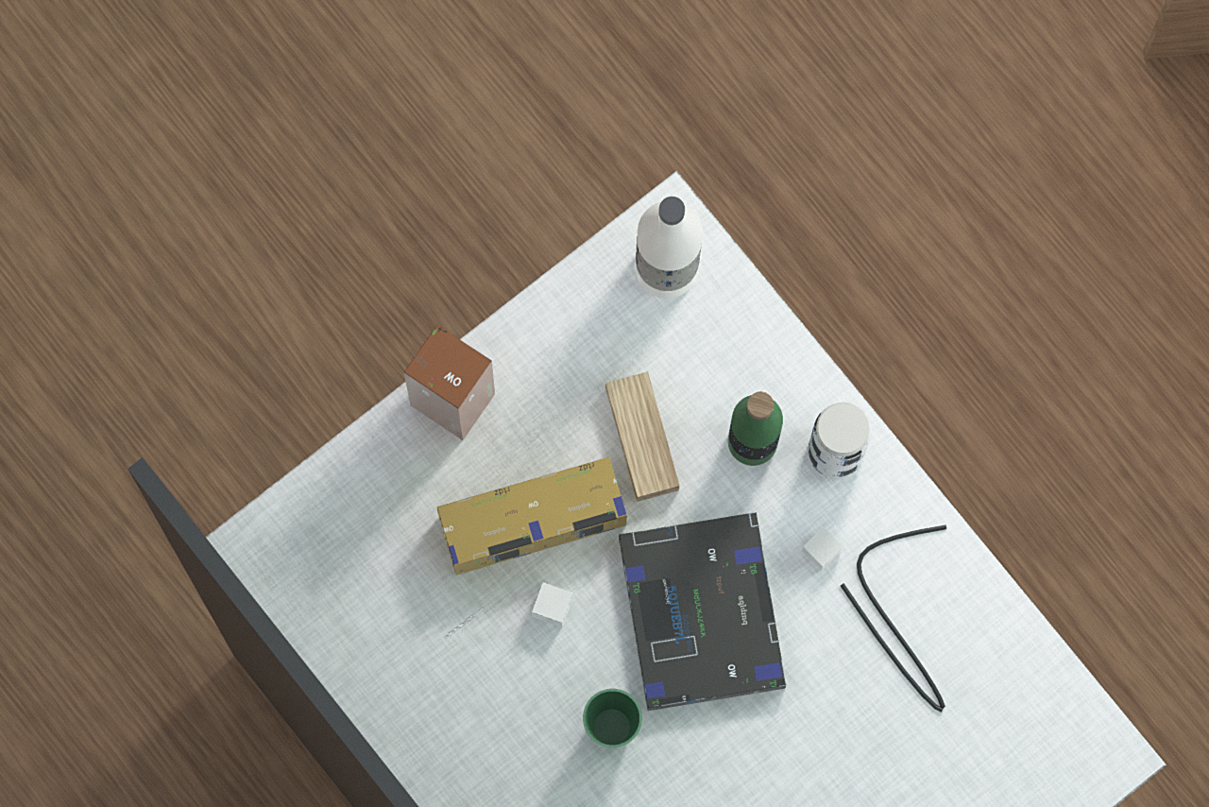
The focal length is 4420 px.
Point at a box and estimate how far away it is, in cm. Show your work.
Location: (702, 611)
Opposite edges: (687, 523), (717, 699)
Span in pixels = √((717 − 687)² + (699 − 523)²) = 179 px
Real span ≈ 21.0 cm
Distance from the camera = focal length × real span ÷ span in pixels = 4420 × 21.0 ÷ 179 = 518.5 cm
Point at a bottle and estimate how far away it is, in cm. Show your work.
Location: (755, 429)
Opposite edges: (730, 423), (780, 433)
Span in pixels = √((780 − 730)² + (433 − 423)²) = 51 px
Real span ≈ 5.9 cm
Distance from the camera = focal length × real span ÷ span in pixels = 4420 × 5.9 ÷ 51 = 511.3 cm
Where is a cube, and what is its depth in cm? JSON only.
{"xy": [822, 549], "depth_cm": 521.0}
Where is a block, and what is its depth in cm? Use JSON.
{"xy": [552, 605], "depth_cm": 519.1}
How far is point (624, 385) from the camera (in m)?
5.245
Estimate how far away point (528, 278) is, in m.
6.258
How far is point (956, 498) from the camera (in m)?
6.202
